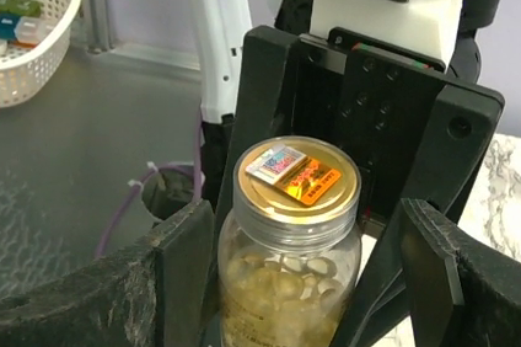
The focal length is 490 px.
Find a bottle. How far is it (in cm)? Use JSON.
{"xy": [289, 257], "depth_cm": 14.7}
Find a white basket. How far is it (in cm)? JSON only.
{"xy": [4, 81], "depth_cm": 58.3}
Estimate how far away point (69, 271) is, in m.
0.49
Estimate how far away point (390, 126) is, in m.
0.19
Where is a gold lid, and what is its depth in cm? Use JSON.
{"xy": [338, 201], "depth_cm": 14.4}
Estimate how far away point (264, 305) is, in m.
0.15
